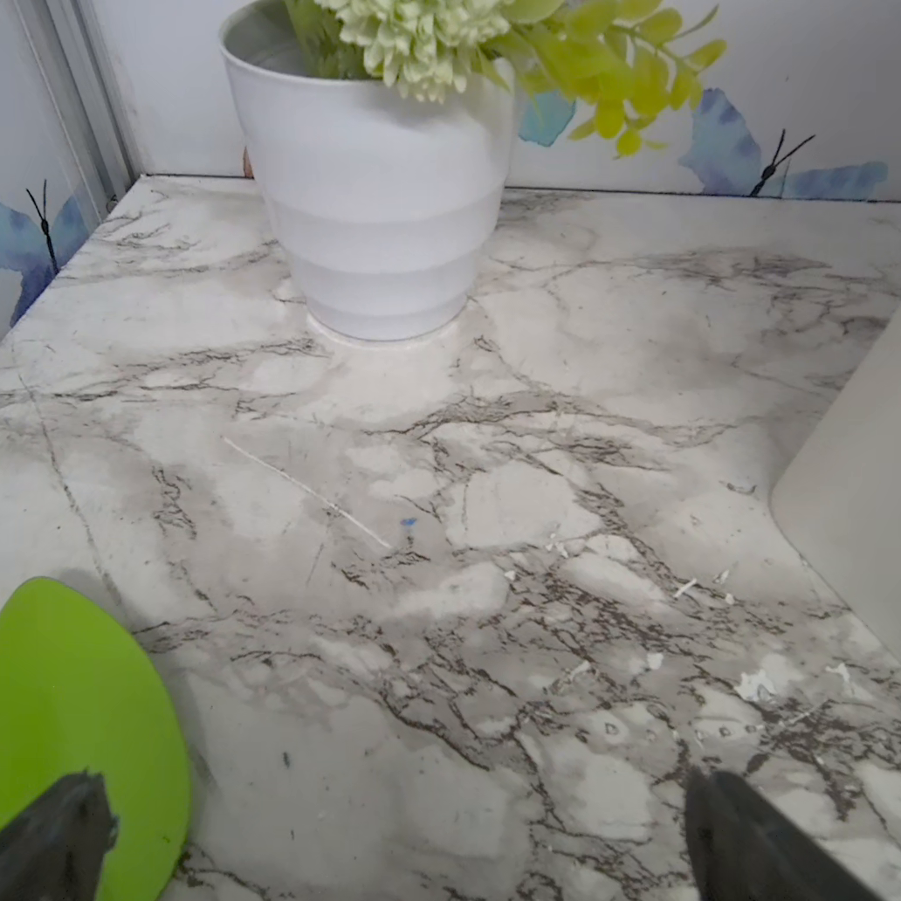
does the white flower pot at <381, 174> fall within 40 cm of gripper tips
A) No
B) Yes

B

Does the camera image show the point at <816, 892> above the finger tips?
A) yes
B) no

B

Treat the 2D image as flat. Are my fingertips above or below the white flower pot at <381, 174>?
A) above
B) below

B

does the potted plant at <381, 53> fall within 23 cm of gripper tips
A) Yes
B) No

A

